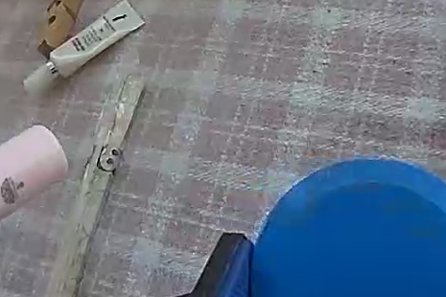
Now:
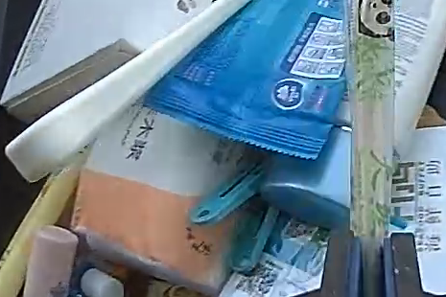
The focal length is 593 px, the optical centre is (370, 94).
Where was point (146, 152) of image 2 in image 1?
out of view
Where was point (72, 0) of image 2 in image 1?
out of view
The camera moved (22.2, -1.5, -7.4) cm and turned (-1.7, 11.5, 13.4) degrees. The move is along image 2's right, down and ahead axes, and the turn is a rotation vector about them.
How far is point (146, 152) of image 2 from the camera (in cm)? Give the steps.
Match in image 1: out of view, so can't triangulate
Estimated depth ≈ 21.6 cm
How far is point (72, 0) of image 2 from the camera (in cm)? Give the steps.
Match in image 1: out of view, so can't triangulate
Estimated depth ≈ 26.0 cm
